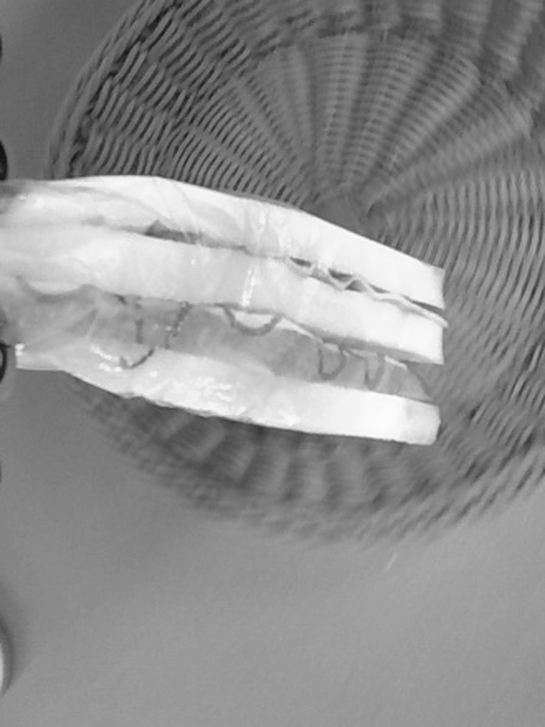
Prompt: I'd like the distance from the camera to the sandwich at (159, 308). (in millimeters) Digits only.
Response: 126

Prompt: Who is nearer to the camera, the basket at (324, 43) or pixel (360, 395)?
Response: pixel (360, 395)

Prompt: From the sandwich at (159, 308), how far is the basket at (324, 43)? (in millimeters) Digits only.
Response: 264

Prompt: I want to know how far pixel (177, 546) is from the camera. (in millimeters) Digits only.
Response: 344

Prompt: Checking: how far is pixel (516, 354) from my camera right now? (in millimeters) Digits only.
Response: 303

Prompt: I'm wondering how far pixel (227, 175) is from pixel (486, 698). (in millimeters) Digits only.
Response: 284

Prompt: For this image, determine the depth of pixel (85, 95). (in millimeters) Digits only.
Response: 309

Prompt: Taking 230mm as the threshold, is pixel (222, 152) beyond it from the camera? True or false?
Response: true

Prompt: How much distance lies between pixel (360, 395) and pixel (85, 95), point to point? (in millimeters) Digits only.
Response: 238

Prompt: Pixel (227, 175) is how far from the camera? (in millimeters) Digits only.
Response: 336

